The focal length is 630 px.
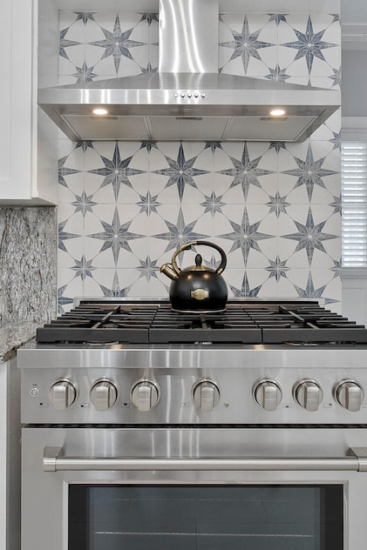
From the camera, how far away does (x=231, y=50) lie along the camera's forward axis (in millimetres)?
2291

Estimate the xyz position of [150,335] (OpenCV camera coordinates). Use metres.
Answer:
(-0.08, 0.15, 1.58)

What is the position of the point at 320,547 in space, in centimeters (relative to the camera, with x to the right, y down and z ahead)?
(34, 67, 159)

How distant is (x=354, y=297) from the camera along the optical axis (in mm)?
4840

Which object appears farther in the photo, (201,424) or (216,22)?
(216,22)

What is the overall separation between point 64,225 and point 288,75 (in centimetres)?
101

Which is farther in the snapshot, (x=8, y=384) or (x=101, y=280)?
(x=101, y=280)

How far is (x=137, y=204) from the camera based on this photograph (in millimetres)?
2333

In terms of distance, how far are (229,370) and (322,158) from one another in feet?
3.64

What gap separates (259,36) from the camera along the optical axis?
7.51 feet

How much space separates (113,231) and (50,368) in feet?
2.88

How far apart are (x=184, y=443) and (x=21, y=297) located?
101 cm

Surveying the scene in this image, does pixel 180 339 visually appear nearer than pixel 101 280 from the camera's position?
Yes

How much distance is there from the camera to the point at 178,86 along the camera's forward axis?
1.87 meters

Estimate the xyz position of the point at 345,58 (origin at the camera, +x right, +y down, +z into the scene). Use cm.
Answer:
(125, -167, 469)

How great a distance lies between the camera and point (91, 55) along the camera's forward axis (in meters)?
2.30

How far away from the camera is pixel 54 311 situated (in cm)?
234

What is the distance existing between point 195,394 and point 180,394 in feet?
0.16

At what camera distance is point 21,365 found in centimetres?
154

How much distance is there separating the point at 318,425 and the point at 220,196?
1025mm

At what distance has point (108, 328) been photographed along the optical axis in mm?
1652
